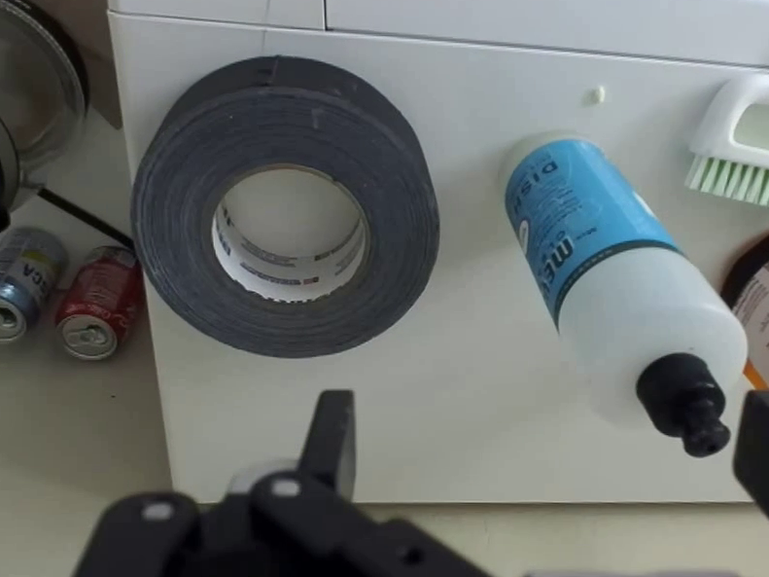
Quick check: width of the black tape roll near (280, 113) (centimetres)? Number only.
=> 14.6
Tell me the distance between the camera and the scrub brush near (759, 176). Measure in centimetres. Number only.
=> 37.9
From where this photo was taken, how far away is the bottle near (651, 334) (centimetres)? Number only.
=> 25.3
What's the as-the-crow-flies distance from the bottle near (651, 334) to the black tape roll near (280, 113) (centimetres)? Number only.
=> 18.7
